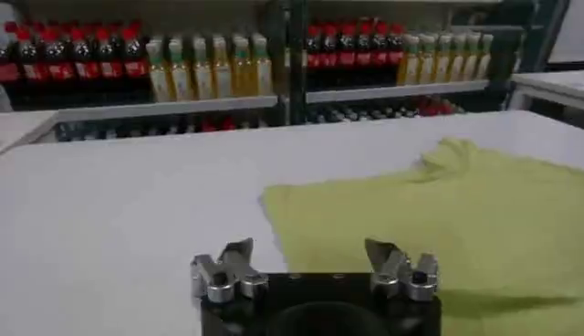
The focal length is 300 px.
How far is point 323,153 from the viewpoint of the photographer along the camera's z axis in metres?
0.56

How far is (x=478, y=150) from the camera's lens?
1.868ft

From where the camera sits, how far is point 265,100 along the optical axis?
111.8cm

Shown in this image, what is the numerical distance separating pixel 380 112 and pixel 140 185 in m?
1.20

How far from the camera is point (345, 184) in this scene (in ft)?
1.51

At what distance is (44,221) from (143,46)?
2.615 feet

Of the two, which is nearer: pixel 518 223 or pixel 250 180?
pixel 518 223

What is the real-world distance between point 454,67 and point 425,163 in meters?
1.00

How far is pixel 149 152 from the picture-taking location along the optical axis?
55.9 centimetres

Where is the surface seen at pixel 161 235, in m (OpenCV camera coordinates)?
(-0.156, 0.075, 0.357)

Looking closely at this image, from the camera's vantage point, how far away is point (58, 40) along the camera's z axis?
921mm

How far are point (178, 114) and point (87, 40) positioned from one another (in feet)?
1.28

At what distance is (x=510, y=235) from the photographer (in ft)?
1.17

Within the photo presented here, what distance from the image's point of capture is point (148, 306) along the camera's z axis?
0.27 meters

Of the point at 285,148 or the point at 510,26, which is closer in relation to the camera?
the point at 285,148

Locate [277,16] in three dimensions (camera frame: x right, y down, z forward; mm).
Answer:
(-50, -520, 1006)

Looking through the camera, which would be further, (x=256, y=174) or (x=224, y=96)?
(x=224, y=96)

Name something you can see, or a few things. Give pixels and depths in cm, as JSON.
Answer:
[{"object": "T-shirt", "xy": [438, 220], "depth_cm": 38.1}]
